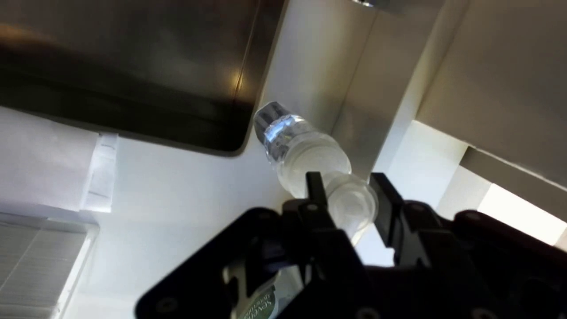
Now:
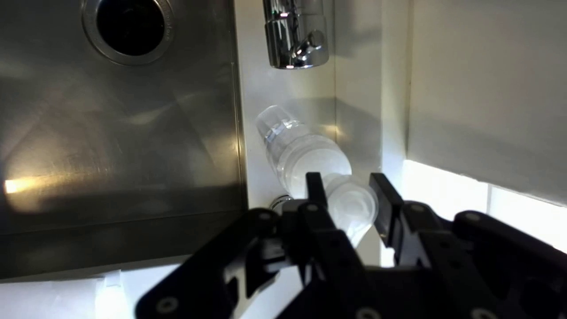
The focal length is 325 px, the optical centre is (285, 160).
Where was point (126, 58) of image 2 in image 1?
out of view
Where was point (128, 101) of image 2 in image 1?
out of view
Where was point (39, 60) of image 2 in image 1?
out of view
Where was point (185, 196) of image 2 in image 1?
[178, 93]
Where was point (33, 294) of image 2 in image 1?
[30, 126]
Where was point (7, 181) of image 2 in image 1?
out of view
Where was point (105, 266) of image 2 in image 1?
[101, 127]
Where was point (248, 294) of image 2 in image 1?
on the gripper
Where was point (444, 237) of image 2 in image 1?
on the gripper
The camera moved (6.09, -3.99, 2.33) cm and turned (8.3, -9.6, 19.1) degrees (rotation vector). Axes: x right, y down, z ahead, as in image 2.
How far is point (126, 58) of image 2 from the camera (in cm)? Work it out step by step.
Match in image 1: out of view, so can't triangulate
Depth by eye ≈ 45.1 cm
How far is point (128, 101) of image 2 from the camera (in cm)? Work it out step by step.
Match in image 1: out of view, so can't triangulate
Depth by eye ≈ 45.9 cm
